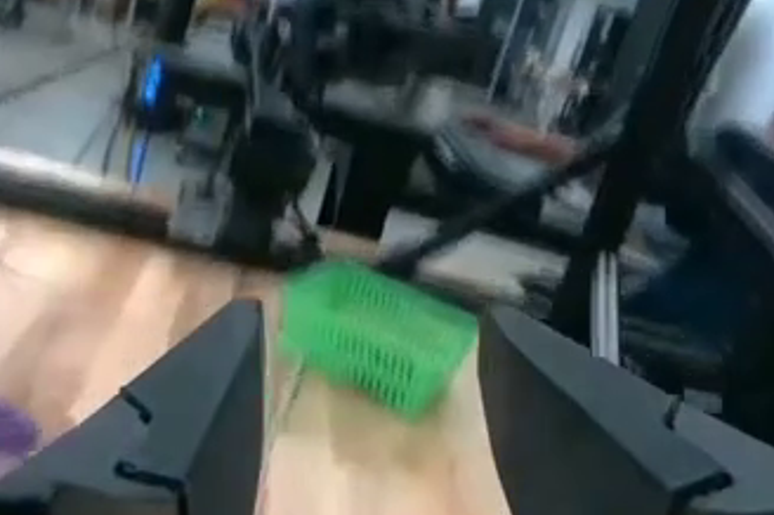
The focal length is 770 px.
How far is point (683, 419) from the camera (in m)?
0.073
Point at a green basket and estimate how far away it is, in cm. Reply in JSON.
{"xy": [378, 336], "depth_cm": 59.0}
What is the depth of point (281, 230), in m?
0.801
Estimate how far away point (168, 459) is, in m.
0.063
